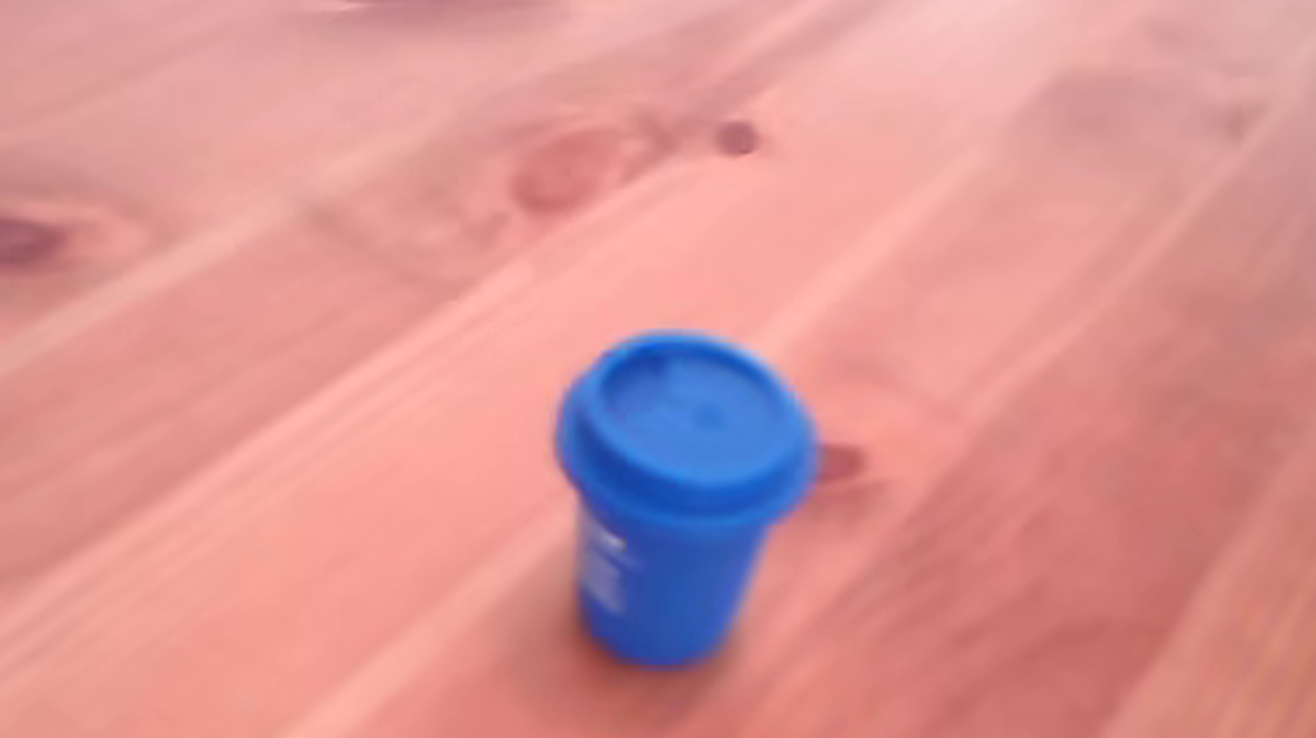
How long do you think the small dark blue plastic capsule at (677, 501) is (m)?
about 0.049m
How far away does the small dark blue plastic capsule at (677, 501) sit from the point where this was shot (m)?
about 0.208m
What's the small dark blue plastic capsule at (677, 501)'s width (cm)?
about 3.1cm
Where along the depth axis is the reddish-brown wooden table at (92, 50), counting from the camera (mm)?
about 335mm
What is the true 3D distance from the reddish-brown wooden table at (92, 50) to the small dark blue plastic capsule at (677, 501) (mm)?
about 202mm
